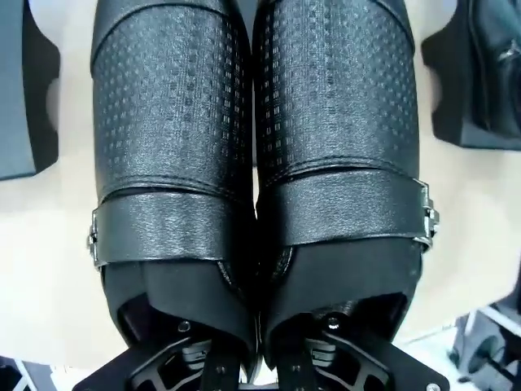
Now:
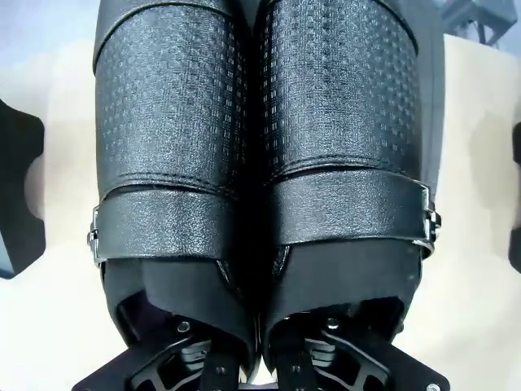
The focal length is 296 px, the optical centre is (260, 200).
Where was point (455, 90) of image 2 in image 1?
hidden
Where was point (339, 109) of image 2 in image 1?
moved
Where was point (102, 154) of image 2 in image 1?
on the gripper
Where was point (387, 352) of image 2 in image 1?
on the gripper
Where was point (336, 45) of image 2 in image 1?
moved
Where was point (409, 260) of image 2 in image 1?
on the gripper
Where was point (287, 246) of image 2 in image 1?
moved
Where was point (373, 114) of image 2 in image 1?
moved
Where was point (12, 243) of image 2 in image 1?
[35, 144]
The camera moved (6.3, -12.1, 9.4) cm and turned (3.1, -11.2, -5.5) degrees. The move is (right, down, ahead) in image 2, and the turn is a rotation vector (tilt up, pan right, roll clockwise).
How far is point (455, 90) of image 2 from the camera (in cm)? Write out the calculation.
Match in image 1: hidden, so can't triangulate
Estimated depth ≈ 25.1 cm
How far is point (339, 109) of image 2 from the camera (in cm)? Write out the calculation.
Match in image 1: it moved, so can't triangulate
Estimated depth ≈ 9.0 cm
